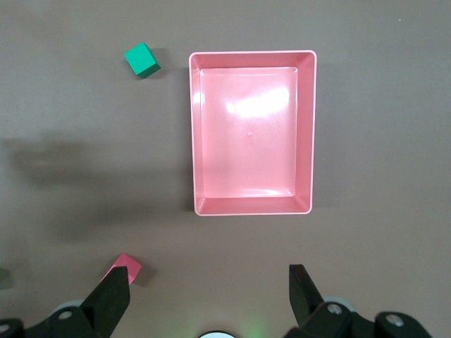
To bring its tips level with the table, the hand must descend 485 mm.
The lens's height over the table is 635 mm.
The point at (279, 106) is 0 mm above the table.
